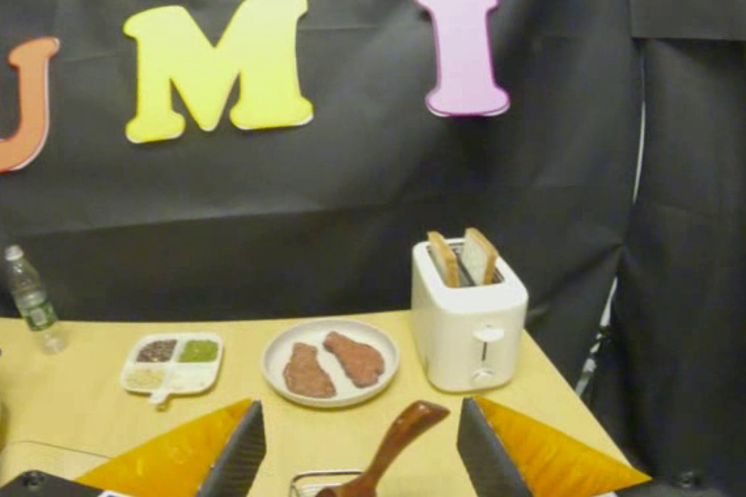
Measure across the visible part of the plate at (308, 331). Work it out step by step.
True size ≈ 20.4 cm
Edges: (262, 364), (398, 364)
Size in pixels = 398 - 262 = 136 px
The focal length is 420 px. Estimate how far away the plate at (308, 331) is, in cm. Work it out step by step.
Depth = focal length · true size / size in pixels = 420 · 20.4 / 136 = 63.0 cm
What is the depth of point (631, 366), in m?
0.847
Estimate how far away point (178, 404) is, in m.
0.526
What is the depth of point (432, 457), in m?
0.433
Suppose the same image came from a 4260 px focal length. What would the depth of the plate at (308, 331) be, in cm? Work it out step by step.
Depth = focal length · true size / size in pixels = 4260 · 20.4 / 136 = 639.0 cm
